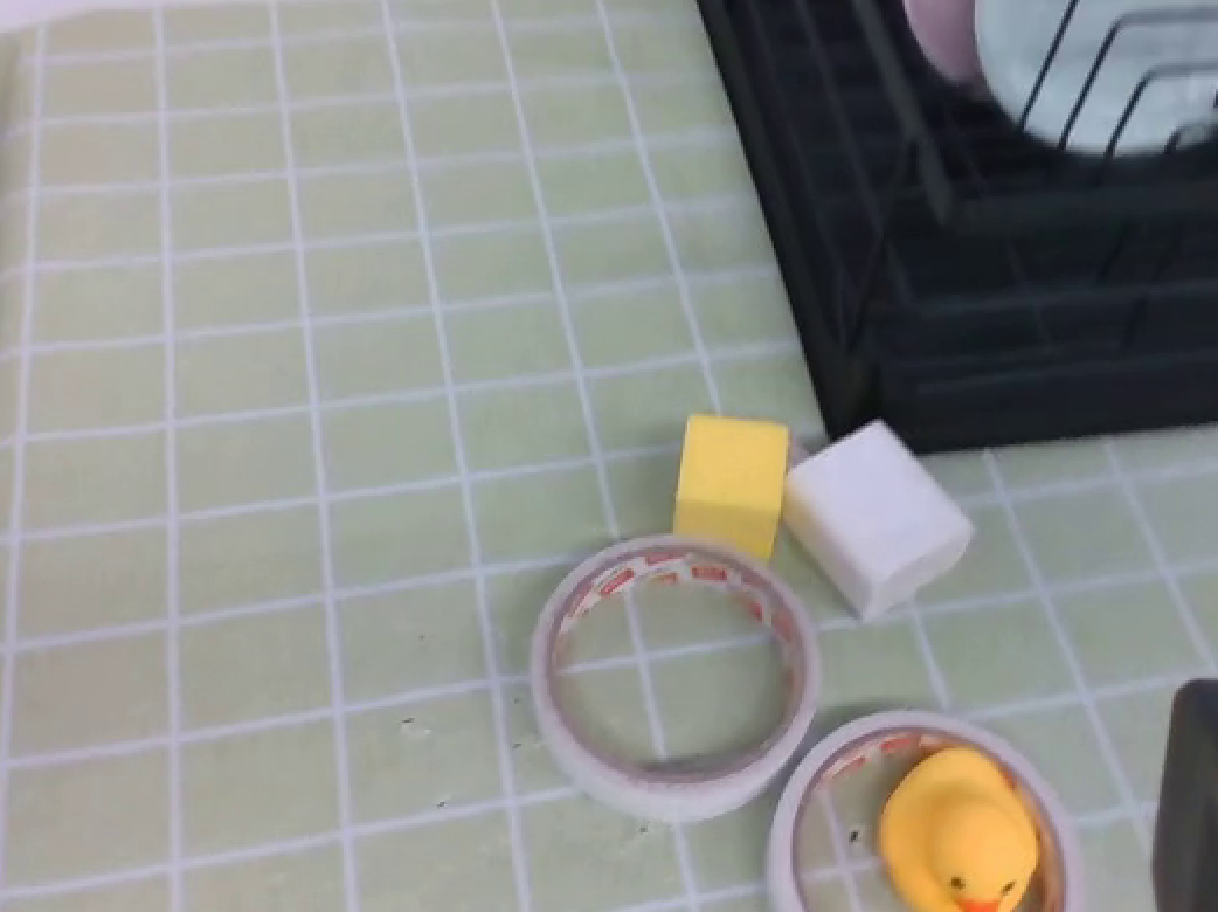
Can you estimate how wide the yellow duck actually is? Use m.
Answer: 0.050 m.
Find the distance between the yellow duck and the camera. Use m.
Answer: 0.411 m.
